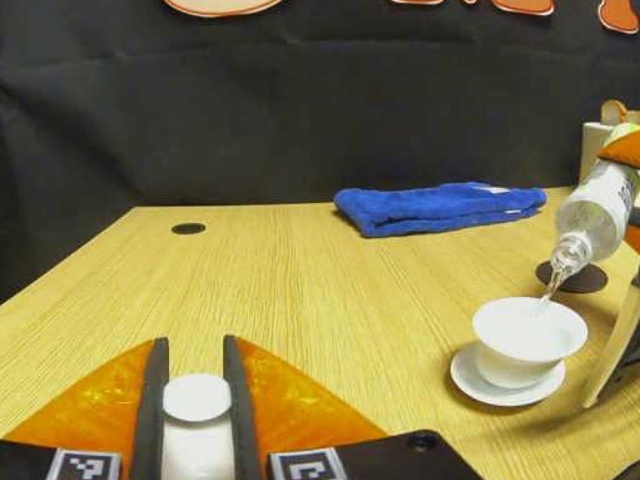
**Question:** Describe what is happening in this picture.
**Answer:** Clear liquid is being poured from a plastic bottle into a white cup on a saucer, while an orange-and-black gripper holds a white object in the foreground.

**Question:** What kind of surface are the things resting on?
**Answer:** A light wood-grain tabletop

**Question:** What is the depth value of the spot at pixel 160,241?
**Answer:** 0.555 m.

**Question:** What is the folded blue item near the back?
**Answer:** A towel or cloth

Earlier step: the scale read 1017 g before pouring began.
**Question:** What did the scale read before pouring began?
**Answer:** The scale read 1017 g before pouring began.

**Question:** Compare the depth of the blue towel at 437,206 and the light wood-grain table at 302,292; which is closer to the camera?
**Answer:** The light wood-grain table.

